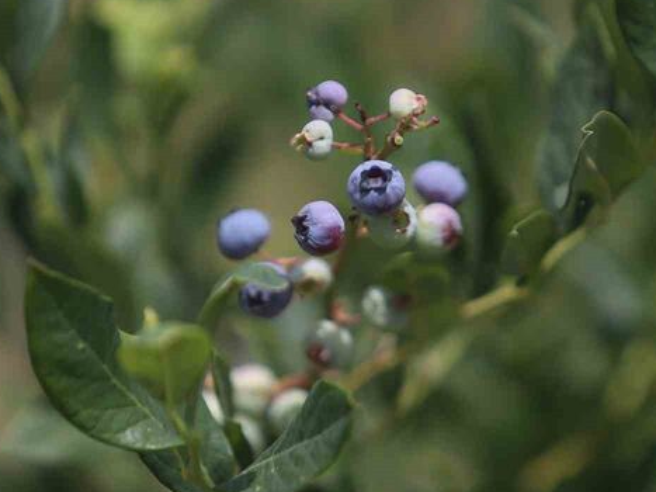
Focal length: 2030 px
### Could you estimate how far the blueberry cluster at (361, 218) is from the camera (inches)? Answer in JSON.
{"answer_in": 18.7}

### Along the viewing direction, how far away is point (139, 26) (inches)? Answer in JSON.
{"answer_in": 25.4}

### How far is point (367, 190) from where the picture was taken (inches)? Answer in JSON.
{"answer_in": 17.6}

